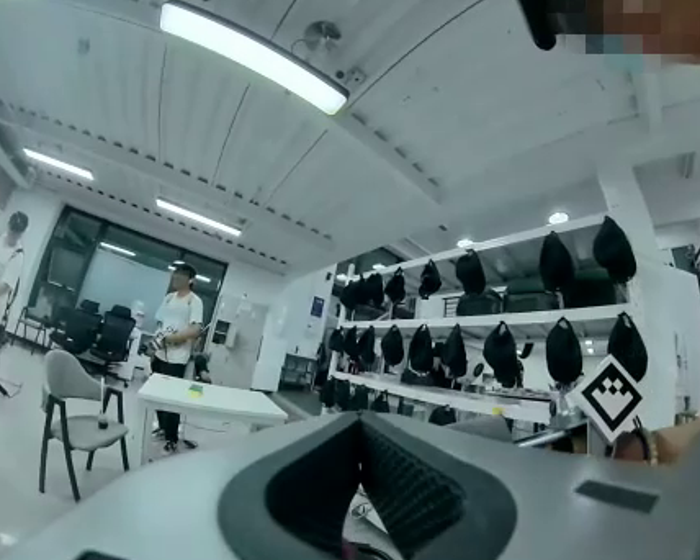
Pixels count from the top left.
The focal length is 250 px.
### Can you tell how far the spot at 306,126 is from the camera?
1.95 m

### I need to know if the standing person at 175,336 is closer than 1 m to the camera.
No

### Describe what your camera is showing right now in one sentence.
A wide-angle view of a bright indoor workspace, with rows of black bag-like items hanging from white shelves on the right, and chairs, a white table and people on the left, seen past a grey and black gripper part at the bottom.

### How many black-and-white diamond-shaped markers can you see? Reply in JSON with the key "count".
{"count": 1}

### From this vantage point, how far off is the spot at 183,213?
2.93 m

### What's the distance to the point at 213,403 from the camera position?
1.15 m

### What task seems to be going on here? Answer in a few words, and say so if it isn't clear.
Unclear; no definite task is visible

